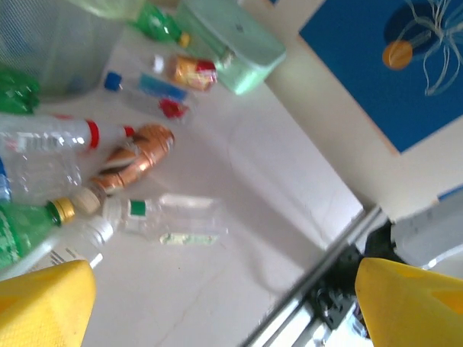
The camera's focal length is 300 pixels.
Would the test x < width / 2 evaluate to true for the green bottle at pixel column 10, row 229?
Yes.
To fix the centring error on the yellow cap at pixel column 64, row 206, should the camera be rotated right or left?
Left.
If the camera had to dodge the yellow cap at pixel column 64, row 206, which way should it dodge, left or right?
Right.
